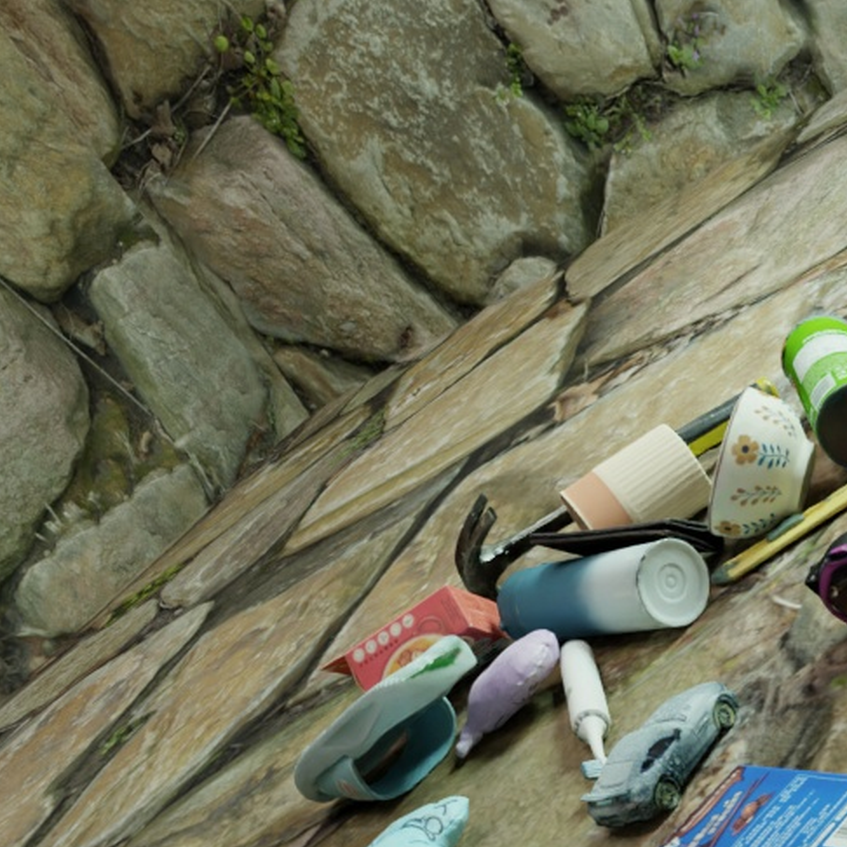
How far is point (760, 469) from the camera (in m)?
1.16
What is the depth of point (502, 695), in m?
1.16
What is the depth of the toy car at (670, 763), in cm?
94.8
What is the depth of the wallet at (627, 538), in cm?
122.2
